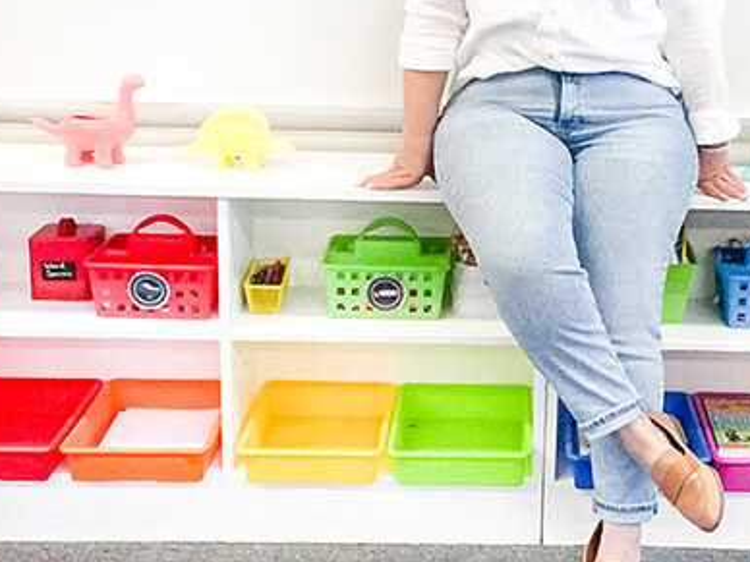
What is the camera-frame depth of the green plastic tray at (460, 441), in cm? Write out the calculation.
Edge pixels: (390, 434), (533, 434)
True size parallel to the image plane ≈ 27.0 cm
Size in the image = 533 - 390 = 143 px
Focal length ≈ 1250 px
Distance from the camera = focal length × true size / size in the image = 1250 × 27.0 / 143 = 236.0 cm
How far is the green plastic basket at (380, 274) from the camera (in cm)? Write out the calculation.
Edge pixels: (321, 264), (454, 264)
True size parallel to the image plane ≈ 22.8 cm
Size in the image = 454 - 321 = 133 px
Distance from the camera = focal length × true size / size in the image = 1250 × 22.8 / 133 = 214.3 cm
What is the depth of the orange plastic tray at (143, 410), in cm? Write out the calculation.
Edge pixels: (61, 445), (221, 445)
True size parallel to the image plane ≈ 26.5 cm
Size in the image = 221 - 61 = 160 px
Distance from the camera = focal length × true size / size in the image = 1250 × 26.5 / 160 = 207.0 cm
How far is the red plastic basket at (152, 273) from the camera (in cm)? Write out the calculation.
Edge pixels: (87, 267), (218, 267)
True size parallel to the image plane ≈ 22.4 cm
Size in the image = 218 - 87 = 131 px
Distance from the camera = focal length × true size / size in the image = 1250 × 22.4 / 131 = 213.7 cm
